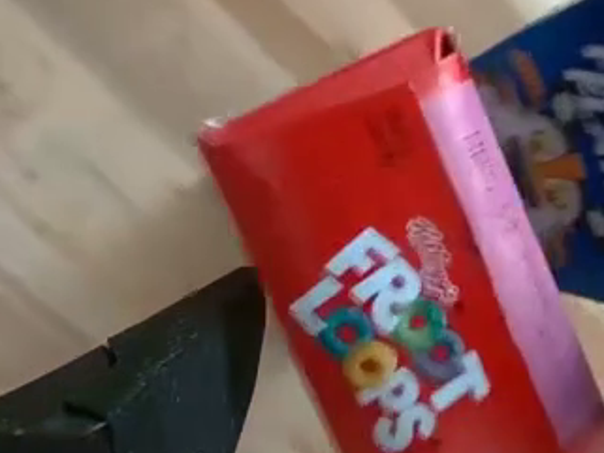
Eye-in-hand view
Query: The red printed cardboard cereal box located at (407, 288) or the surface at (198, 17): which one is farther away from the camera? Answer in a sentence.
Result: The surface at (198, 17) is farther.
Query: please estimate depth for the surface at (439, 301)
Roughly is fine. Tell me briefly.
Result: Around 3in.
Query: Depth-wise, the surface at (556, 391) or the surface at (572, 49): which comes first? Answer in a sentence.
Result: I'd say the surface at (556, 391).
